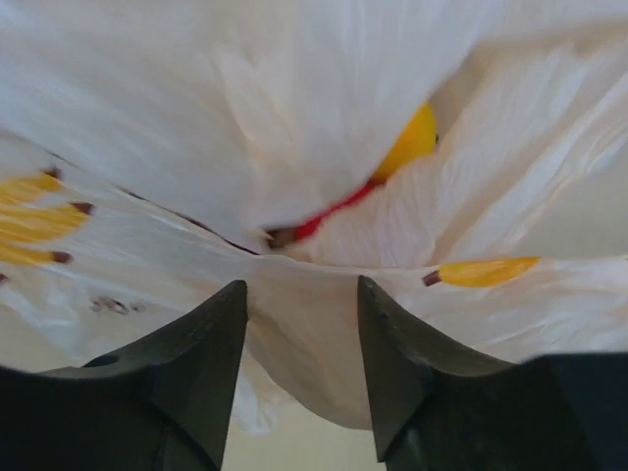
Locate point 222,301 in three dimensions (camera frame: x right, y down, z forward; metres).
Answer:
(-0.028, 0.019, 0.118)

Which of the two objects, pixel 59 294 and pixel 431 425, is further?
pixel 59 294

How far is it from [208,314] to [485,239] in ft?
0.381

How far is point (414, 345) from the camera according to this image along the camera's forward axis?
0.274 ft

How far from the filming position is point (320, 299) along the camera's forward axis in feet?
0.522

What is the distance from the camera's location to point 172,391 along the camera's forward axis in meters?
0.072

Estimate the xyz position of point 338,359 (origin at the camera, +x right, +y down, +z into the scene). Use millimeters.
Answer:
(9, 49, 157)

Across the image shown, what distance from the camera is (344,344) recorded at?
0.156 metres

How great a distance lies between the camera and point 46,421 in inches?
1.74

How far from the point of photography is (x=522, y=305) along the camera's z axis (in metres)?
0.164

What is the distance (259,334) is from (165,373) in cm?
9.3

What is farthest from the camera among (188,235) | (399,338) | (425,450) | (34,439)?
(188,235)

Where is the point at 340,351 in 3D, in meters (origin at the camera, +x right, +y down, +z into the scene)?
(0.010, 0.046, 0.156)

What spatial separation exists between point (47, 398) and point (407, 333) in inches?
2.79

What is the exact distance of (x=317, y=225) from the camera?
0.161 metres

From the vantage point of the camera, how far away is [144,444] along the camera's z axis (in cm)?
6.4

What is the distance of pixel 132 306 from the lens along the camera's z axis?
17.1 cm

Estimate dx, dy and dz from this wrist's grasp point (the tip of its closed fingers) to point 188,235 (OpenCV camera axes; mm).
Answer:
(-48, -21, 13)

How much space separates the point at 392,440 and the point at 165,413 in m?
0.049

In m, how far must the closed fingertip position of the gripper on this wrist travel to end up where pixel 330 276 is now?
0.014

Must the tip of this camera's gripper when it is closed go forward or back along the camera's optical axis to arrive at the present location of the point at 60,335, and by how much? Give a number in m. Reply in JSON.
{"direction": "forward", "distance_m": 0.027}

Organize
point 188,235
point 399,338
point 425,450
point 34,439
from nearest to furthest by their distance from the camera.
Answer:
point 34,439 → point 425,450 → point 399,338 → point 188,235

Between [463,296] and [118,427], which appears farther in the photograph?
[463,296]

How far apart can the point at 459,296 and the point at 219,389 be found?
105 mm

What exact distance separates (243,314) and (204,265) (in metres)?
0.038

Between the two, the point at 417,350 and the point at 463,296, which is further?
the point at 463,296

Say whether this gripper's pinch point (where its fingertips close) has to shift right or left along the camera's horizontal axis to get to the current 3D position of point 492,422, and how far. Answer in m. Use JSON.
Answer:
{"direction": "right", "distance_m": 0.025}
